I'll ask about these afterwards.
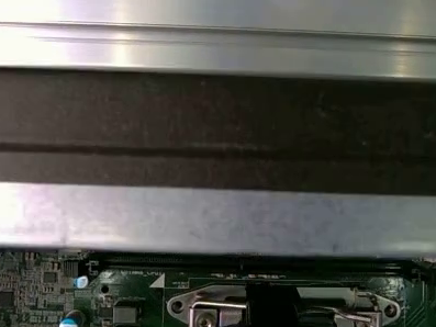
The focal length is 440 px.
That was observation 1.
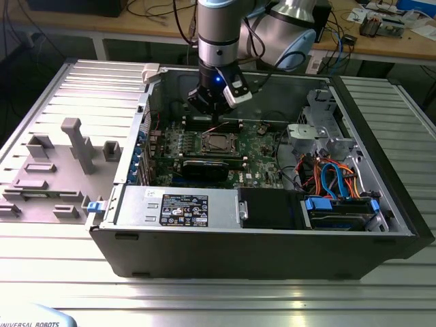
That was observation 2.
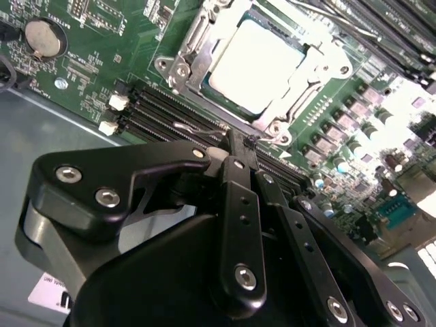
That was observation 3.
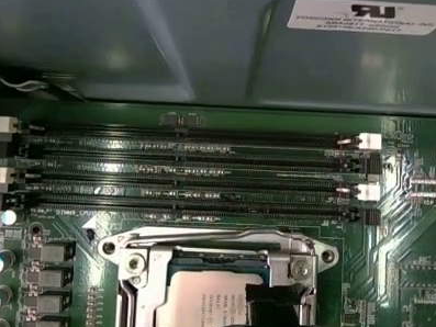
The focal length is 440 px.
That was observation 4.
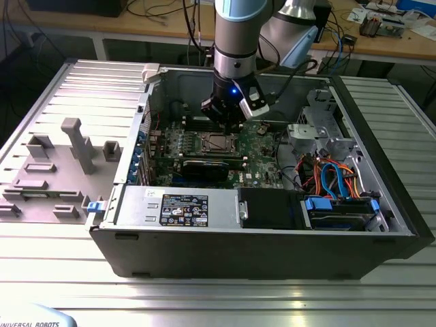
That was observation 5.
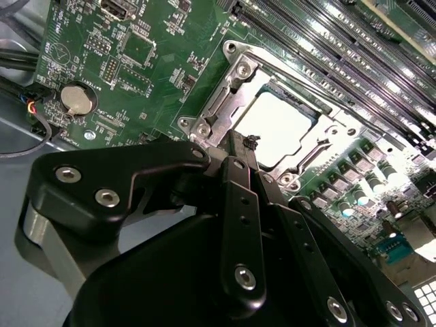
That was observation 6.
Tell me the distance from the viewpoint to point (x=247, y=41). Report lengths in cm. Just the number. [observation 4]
10.1

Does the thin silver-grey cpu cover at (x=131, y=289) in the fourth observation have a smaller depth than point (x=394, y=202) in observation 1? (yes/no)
No

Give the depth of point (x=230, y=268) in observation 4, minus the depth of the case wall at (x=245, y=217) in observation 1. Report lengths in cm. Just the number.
13.9

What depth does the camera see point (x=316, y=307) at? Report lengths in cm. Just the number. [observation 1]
19.1

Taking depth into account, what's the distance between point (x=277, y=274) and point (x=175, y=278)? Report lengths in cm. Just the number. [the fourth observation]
4.2

